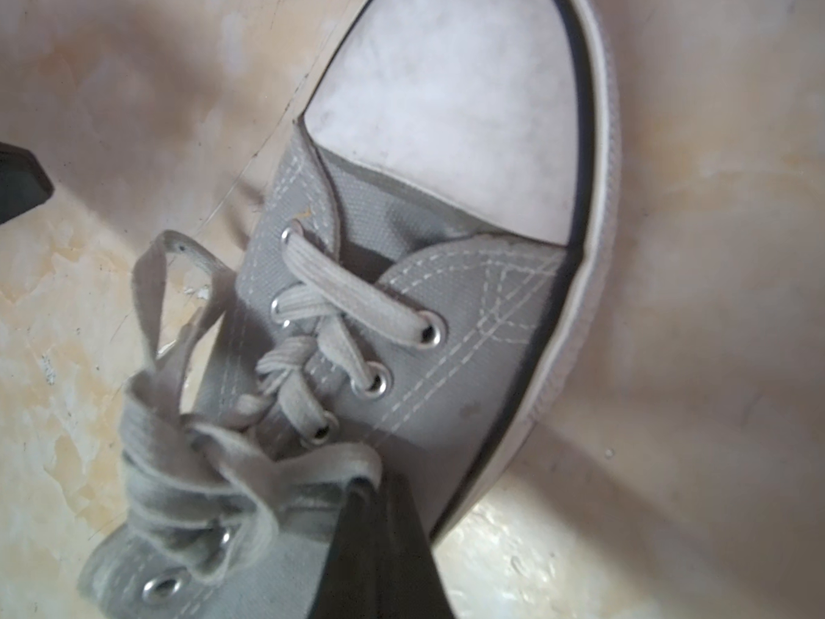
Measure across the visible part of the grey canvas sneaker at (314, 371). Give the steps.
Physical size ≈ 15.9 cm
Opposite edges: (103, 612), (603, 44)
Size in pixels = √((603 − 103)² + (612 − 44)²) = 757 px
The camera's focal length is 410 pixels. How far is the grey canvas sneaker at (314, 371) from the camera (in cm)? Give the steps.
Distance from the camera = focal length × physical size / size in pixels = 410 × 15.9 / 757 = 8.6 cm
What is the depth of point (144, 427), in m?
0.087
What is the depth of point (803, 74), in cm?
9.2
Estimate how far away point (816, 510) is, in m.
0.091
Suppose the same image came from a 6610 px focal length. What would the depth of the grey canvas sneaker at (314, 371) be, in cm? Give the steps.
Distance from the camera = focal length × physical size / size in pixels = 6610 × 15.9 / 757 = 138.8 cm
